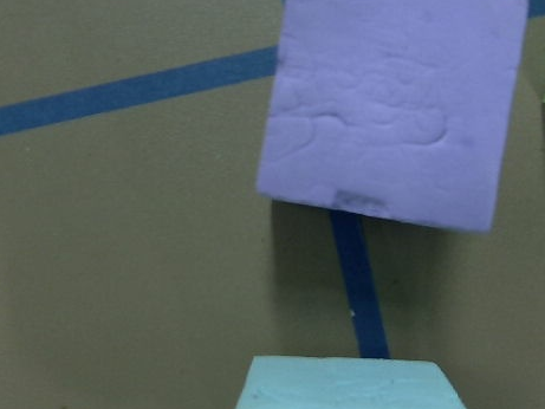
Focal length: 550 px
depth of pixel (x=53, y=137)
19.7 cm
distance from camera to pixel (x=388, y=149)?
13.1 cm
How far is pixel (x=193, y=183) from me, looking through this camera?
19.3 cm
